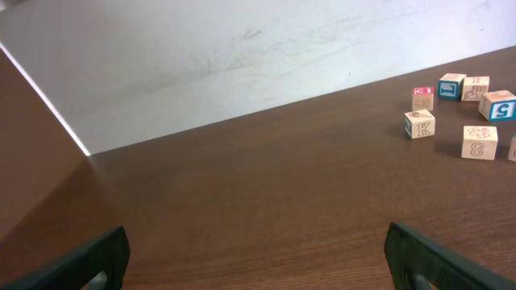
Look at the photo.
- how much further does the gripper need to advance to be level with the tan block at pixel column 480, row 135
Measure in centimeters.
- Around 20.9 centimetres.
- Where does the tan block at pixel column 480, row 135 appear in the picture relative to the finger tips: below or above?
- Above.
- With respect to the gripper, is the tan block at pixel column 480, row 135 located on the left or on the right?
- Right.
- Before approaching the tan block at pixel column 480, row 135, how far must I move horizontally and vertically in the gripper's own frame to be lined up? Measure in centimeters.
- 26.1 centimetres right, 5.1 centimetres down.
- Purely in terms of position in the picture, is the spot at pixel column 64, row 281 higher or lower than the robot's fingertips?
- Lower.
